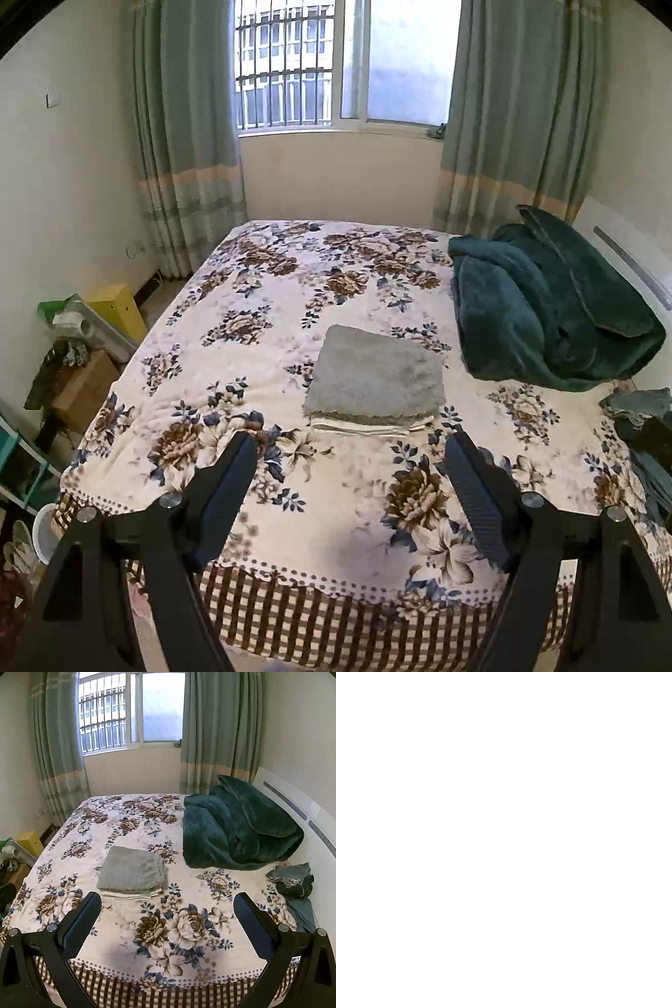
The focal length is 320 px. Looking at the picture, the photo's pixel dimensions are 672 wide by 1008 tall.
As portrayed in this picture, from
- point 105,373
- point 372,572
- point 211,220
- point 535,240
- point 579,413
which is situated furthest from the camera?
point 211,220

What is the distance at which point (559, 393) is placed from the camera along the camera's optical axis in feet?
2.420

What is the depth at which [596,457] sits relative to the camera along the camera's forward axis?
0.572 metres

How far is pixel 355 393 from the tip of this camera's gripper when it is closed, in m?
0.537

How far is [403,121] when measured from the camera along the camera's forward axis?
135.3 centimetres

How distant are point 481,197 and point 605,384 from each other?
1.069 m

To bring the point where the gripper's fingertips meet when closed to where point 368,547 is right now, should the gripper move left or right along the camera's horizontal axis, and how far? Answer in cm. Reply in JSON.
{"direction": "right", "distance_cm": 5.2}

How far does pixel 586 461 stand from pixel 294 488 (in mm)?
750

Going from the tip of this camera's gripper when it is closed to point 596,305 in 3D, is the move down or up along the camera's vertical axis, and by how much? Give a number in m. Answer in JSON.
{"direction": "up", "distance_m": 0.136}

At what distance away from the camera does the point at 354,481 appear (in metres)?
0.577

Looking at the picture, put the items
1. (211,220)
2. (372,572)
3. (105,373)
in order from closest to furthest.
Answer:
(372,572) → (105,373) → (211,220)

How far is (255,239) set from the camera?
1375 mm

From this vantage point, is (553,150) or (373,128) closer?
(553,150)

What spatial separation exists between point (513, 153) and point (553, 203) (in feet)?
1.091

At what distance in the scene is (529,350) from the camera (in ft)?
2.439

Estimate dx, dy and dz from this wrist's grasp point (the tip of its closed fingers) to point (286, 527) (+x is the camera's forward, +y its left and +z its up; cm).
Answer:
(37.0, 10.2, -32.0)

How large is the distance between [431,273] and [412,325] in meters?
0.319

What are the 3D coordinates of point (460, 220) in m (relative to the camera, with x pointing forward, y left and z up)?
(1.447, -0.640, 0.612)

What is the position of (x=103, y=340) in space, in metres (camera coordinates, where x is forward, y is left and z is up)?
(1.185, 1.124, -0.015)

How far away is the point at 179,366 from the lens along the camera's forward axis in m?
0.800

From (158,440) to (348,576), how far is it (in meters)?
0.513

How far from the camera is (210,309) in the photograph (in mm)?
990

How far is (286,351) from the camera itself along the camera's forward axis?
2.756 feet

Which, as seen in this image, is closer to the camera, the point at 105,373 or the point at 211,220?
the point at 105,373

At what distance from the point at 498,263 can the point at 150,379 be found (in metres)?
1.141

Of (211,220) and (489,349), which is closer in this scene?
(489,349)

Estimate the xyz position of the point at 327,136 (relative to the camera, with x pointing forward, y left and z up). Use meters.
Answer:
(1.344, 0.053, 1.016)
